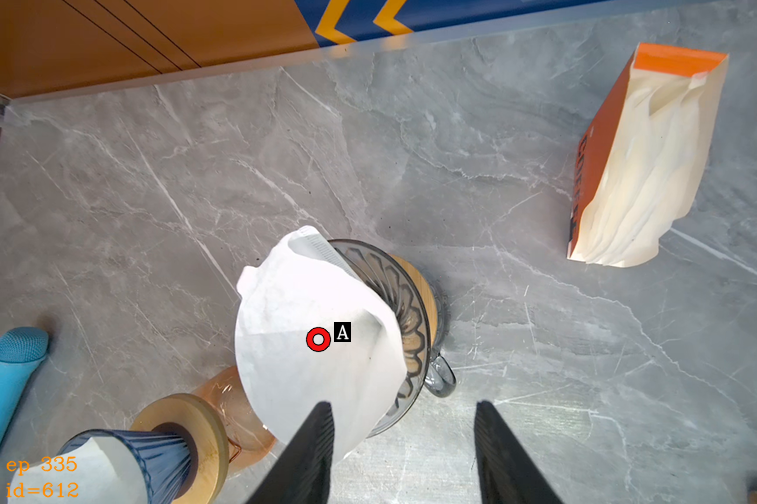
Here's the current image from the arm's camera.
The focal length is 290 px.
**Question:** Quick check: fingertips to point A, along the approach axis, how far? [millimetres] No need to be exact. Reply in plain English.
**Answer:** Estimated 58 mm.

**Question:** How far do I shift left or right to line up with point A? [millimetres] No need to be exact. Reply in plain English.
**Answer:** Maybe 46 mm left.

